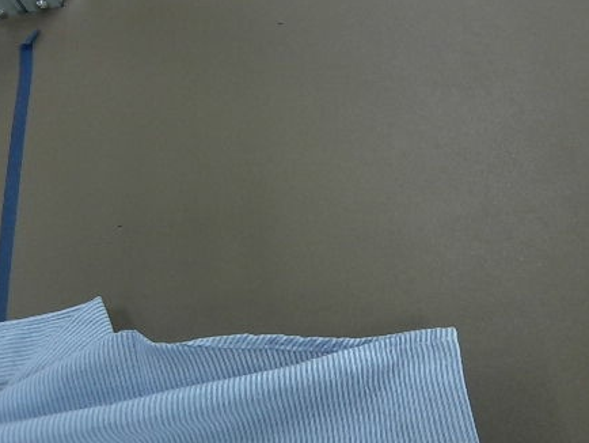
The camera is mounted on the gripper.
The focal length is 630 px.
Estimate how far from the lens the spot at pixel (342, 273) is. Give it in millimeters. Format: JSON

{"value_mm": 348}

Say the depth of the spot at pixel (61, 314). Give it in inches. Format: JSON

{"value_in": 14.5}

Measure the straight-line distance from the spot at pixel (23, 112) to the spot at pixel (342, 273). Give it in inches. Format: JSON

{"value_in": 10.0}

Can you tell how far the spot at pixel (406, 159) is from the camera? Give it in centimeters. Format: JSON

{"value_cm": 37.1}

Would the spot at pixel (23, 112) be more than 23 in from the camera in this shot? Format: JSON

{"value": false}

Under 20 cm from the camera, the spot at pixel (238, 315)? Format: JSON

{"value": false}

